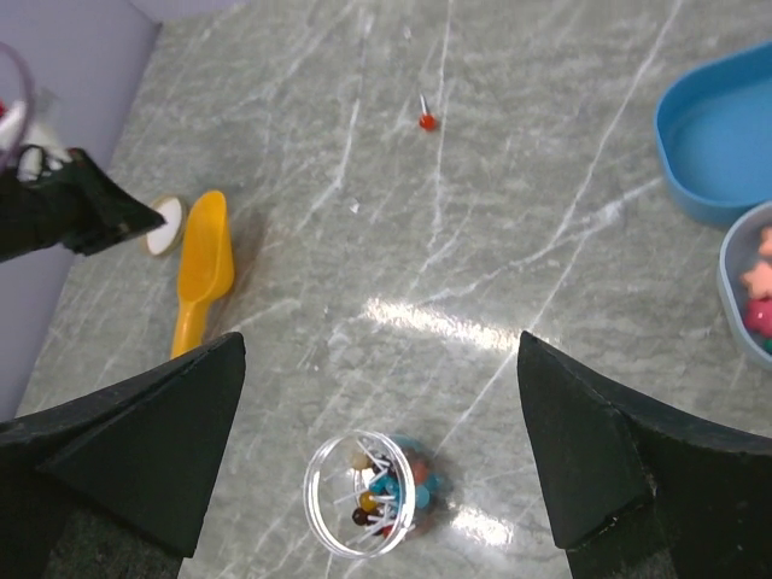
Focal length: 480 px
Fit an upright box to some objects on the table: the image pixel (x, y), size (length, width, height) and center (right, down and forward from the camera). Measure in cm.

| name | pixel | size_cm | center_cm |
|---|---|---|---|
| clear plastic jar | [366, 492] | [11.6, 9.4, 5.3] | [-2.2, 15.3, 36.4] |

